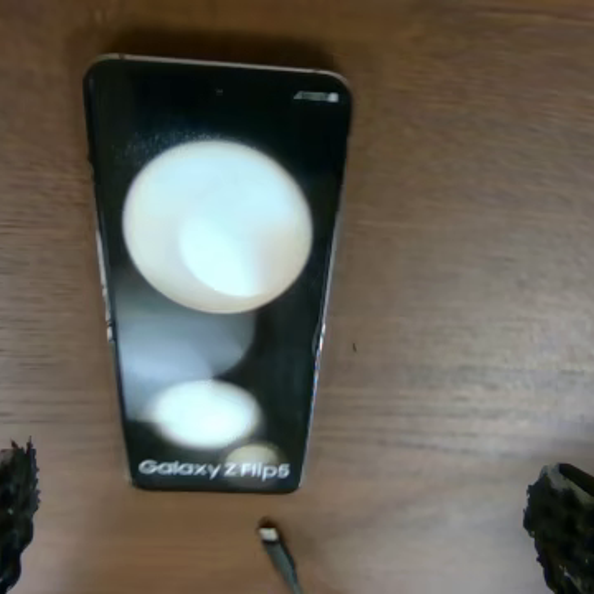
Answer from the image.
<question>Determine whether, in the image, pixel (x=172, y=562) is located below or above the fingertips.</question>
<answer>below</answer>
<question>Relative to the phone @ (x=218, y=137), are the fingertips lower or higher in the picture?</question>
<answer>lower</answer>
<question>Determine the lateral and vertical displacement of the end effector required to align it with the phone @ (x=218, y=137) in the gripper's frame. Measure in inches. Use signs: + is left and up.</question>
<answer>0.8, 1.9</answer>
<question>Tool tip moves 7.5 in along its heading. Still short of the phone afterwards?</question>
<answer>no</answer>
